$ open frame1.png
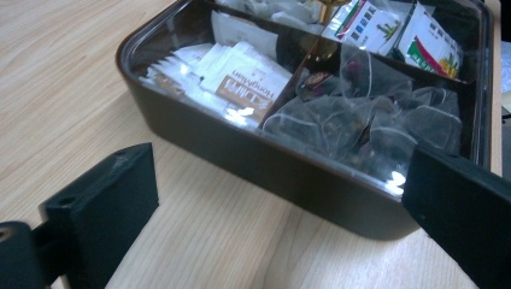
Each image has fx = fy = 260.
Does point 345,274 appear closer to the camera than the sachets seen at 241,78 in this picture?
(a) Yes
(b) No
(a) Yes
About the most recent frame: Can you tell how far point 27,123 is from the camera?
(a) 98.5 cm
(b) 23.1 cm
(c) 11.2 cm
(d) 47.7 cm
(b) 23.1 cm
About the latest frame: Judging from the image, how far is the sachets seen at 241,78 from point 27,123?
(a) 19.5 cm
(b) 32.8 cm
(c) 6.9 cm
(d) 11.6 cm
(a) 19.5 cm
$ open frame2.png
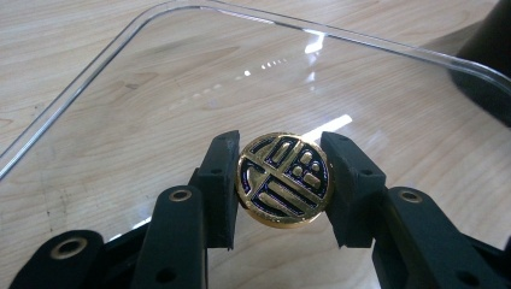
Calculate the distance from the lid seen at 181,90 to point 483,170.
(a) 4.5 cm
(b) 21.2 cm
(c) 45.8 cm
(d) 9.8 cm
(b) 21.2 cm
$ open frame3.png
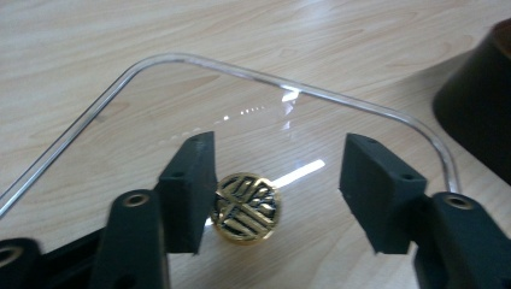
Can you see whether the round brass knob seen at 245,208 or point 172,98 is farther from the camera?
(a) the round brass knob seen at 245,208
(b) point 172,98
(b) point 172,98
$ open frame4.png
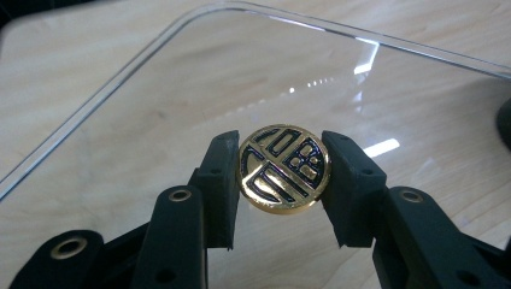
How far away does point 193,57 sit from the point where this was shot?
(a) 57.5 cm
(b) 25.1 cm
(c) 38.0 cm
(b) 25.1 cm
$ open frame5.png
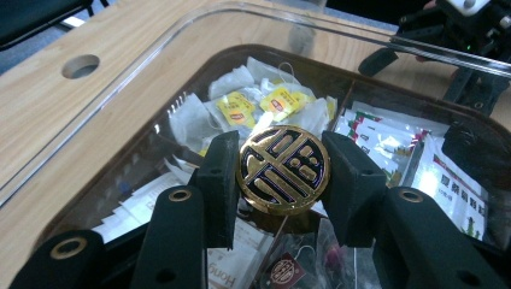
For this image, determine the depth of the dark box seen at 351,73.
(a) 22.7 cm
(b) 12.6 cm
(a) 22.7 cm
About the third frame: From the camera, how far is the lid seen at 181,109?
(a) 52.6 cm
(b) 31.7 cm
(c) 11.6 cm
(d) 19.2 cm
(d) 19.2 cm
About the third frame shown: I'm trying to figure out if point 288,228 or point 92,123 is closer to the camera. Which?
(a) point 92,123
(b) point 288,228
(b) point 288,228
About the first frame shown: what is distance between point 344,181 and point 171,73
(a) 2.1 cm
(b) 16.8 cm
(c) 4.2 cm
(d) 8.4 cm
(b) 16.8 cm
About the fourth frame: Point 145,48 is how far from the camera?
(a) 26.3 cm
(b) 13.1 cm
(a) 26.3 cm
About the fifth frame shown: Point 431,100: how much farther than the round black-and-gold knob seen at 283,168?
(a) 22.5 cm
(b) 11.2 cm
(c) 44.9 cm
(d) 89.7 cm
(b) 11.2 cm
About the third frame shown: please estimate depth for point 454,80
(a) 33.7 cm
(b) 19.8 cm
(b) 19.8 cm
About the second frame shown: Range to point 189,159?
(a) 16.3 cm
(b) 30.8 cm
(a) 16.3 cm
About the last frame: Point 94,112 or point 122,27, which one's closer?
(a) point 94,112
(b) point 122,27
(a) point 94,112
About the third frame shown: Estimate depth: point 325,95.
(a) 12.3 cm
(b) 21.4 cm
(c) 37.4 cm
(b) 21.4 cm
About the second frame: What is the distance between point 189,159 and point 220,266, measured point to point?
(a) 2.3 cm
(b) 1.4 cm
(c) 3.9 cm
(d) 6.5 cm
(d) 6.5 cm
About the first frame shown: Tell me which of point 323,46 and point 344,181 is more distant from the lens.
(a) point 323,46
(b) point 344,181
(a) point 323,46
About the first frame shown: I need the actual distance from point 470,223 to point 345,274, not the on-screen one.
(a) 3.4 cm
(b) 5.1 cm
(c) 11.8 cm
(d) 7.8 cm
(c) 11.8 cm
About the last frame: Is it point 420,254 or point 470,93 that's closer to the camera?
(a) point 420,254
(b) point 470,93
(a) point 420,254
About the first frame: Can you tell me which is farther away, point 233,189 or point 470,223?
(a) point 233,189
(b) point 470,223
(a) point 233,189
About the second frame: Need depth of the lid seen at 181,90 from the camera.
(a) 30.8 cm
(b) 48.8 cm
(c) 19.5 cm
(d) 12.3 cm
(c) 19.5 cm
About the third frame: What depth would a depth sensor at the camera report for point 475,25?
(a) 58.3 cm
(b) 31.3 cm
(b) 31.3 cm
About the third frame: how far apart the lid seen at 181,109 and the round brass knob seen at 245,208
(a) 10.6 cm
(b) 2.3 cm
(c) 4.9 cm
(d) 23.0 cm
(a) 10.6 cm
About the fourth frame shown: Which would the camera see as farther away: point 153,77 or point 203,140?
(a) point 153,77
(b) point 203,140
(a) point 153,77
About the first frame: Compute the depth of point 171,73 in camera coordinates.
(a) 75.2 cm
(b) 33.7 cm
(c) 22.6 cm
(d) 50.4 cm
(c) 22.6 cm
